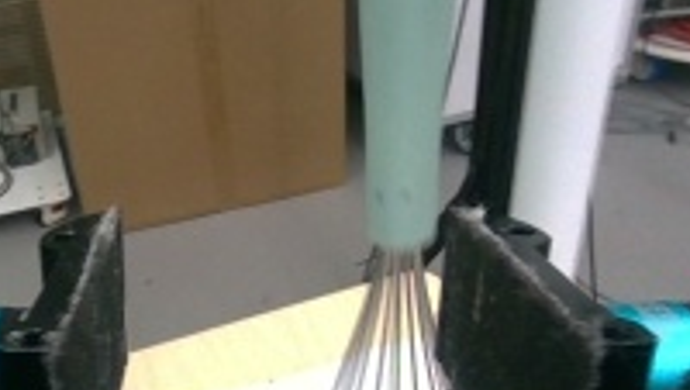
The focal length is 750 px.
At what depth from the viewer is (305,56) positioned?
1.916m

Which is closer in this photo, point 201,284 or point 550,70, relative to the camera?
point 550,70

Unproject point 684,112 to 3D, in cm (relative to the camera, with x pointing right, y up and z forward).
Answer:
(99.6, 24.2, 248.7)

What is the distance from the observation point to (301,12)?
1.854 m

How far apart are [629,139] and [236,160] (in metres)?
1.159

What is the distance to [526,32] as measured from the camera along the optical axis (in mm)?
1365

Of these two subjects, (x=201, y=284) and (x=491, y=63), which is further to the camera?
(x=201, y=284)

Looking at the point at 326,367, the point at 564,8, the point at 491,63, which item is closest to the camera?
the point at 564,8

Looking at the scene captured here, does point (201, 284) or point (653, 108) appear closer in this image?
point (201, 284)

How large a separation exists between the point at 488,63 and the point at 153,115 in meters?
0.827

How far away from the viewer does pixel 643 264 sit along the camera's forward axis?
183.8cm

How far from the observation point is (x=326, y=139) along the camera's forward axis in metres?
2.064

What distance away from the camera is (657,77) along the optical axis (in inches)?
106.26

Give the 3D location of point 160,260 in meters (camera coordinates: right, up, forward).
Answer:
(-0.463, -0.163, 1.823)

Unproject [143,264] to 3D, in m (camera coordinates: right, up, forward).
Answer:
(-0.505, -0.172, 1.813)

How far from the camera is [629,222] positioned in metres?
1.985

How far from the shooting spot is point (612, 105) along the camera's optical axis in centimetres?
254.7

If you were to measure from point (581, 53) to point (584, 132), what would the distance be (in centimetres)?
2.1

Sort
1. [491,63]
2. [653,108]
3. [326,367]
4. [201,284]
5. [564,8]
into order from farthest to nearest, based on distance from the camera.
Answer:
[653,108]
[201,284]
[491,63]
[326,367]
[564,8]

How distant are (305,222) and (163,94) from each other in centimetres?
49.5

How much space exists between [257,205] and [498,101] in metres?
0.834

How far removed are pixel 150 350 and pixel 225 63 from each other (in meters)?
1.284

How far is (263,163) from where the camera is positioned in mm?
2008
